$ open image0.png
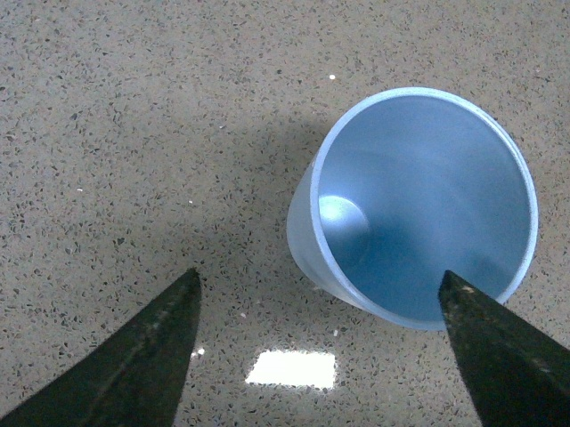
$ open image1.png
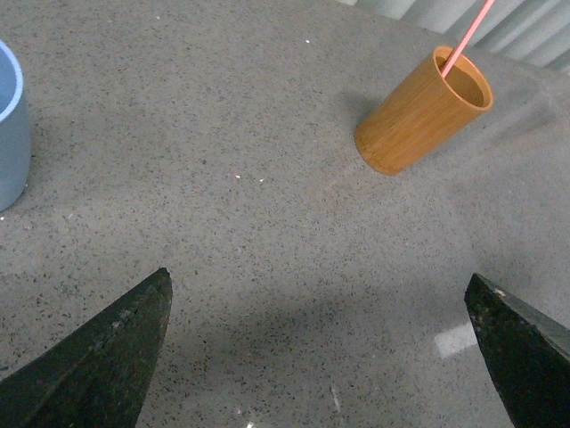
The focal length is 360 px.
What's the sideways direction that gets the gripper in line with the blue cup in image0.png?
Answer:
Right
